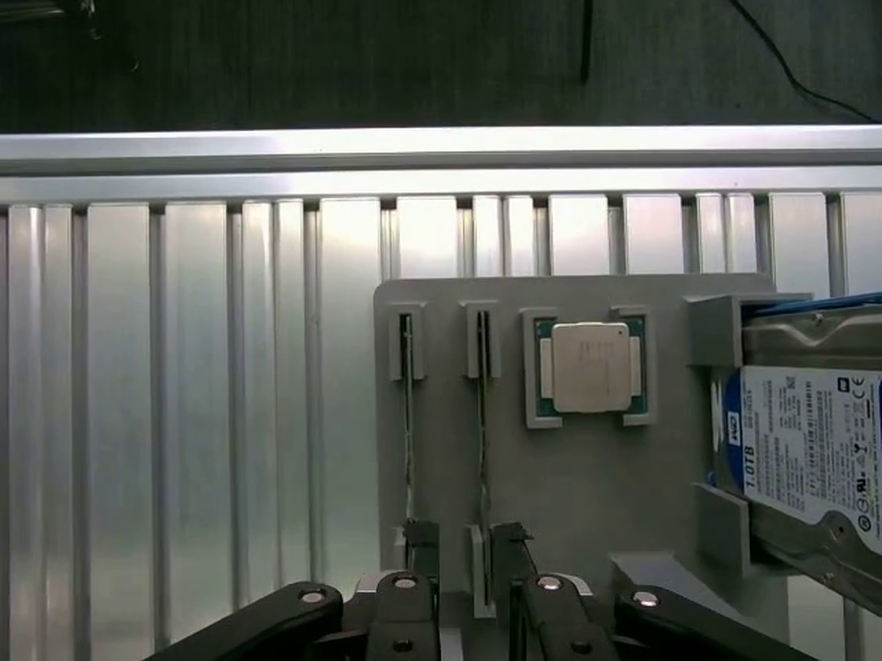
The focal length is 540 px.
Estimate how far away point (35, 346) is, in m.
0.28
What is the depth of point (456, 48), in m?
1.16
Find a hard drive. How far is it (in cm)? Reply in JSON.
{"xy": [797, 413], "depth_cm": 20.8}
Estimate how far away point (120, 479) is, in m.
0.27
